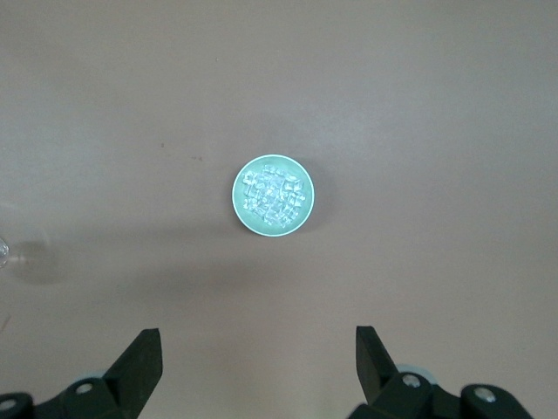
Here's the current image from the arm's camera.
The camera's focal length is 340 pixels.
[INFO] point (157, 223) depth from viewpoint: 61.1 cm
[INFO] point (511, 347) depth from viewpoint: 64.2 cm
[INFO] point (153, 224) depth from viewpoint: 61.1 cm
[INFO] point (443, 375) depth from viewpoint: 65.0 cm
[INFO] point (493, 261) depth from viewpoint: 62.0 cm
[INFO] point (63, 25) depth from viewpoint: 57.0 cm
